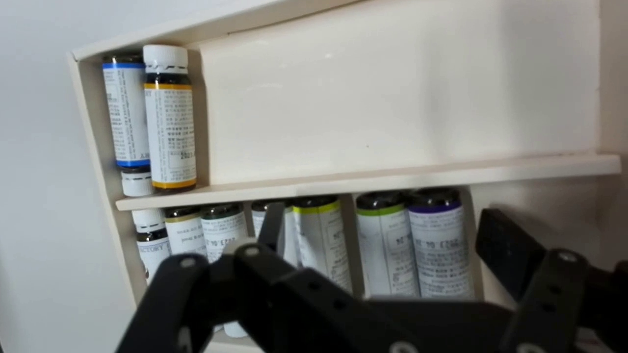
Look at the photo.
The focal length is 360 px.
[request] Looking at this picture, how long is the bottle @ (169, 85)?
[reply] 8 cm
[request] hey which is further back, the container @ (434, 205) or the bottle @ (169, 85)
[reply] the bottle
